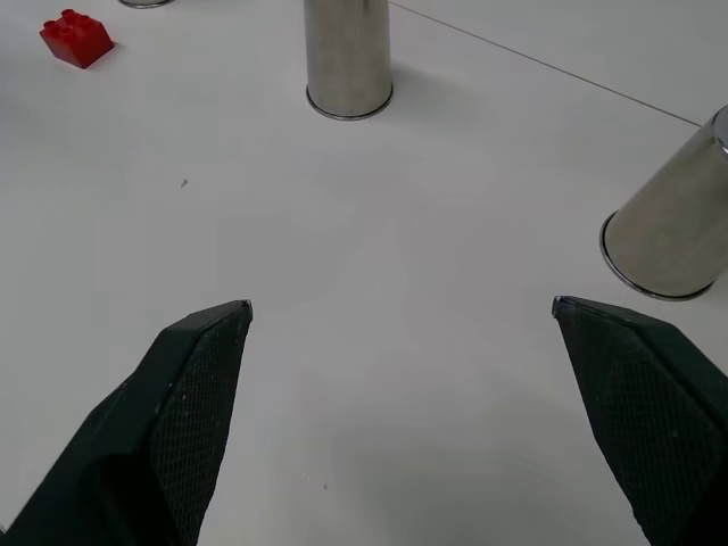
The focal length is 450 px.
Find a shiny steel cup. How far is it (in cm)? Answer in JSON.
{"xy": [347, 31], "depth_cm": 25.2}
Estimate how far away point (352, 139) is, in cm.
28.3
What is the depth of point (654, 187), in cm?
20.8
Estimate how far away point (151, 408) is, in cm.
6.1
